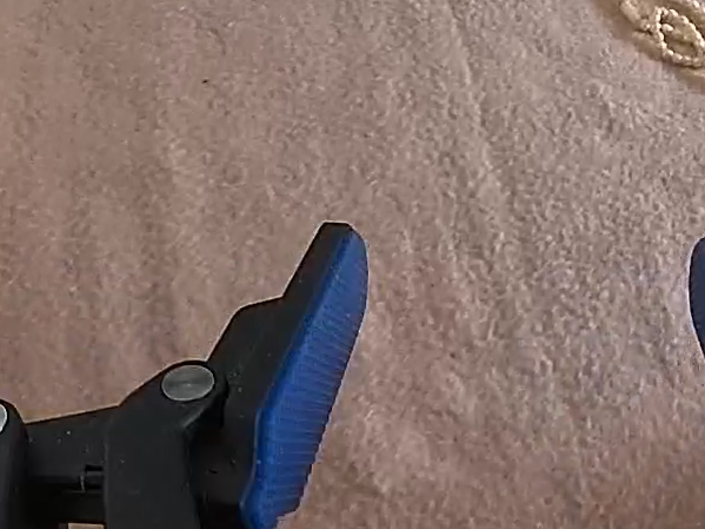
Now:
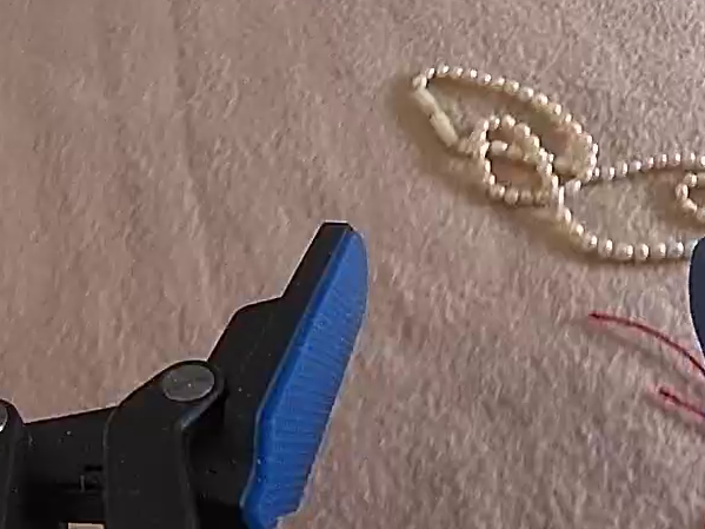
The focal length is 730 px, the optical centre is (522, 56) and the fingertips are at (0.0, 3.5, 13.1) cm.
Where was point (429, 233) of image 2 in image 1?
[622, 72]
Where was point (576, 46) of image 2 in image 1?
out of view
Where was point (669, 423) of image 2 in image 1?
out of view
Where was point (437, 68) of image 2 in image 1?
out of view
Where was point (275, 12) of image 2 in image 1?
out of view
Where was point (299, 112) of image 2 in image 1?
out of view
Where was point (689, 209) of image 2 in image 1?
out of view
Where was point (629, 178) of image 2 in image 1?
out of view
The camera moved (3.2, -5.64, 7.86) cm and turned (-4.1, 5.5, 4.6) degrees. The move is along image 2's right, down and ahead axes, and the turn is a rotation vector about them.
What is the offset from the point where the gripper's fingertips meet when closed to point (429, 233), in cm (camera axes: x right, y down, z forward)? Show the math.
Match in image 1: (622, 72)
Lens distortion: small
Without the rotation = (622, 72) rotated by (4.1, -5.5, -4.6) degrees = (550, 15)
Parallax in y = 15 - 233 = -218 px
Pixels from centre = 15 - 56 = -41 px
Depth = (focal length · move down - pixels from centre · move ahead) / parallax = (730 · (-5.64) - (-41) · 7.86) / (-218) = (-4117.2 - (-322.26)) / (-218) = -3794.94 / (-218) = 17.4 cm
Right of the camera = (x - centre x) · depth / focal length = (429 - 522) · 17.4 / 730 = -2.2 cm
Down from the camera = (y - centre y) · depth / focal length = (233 - 56) · 17.4 / 730 = 4.2 cm
From the fingertips = (right, down, depth) - fingertips = (-2.2, 4.2, 17.4) - (0.0, 3.5, 13.1) = (-2.2, 0.7, 4.3) cm
Would closing now pinch that exact spot? no
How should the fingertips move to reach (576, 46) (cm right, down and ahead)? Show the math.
Match in image 1: out of view, so can't triangulate
Estimated depth ≈ 22.0 cm
Right of the camera = (x - centre x) · depth / focal length = (576 - 522) · 22.0 / 730 = 1.6 cm
Down from the camera = (y - centre y) · depth / focal length = (46 - 56) · 22.0 / 730 = -0.3 cm
From the fingertips = (right, down, depth) - fingertips = (1.6, -0.3, 22.0) - (0.0, 3.5, 13.1) = (1.6, -3.8, 8.9) cm
Would closing now pinch that exact spot? no
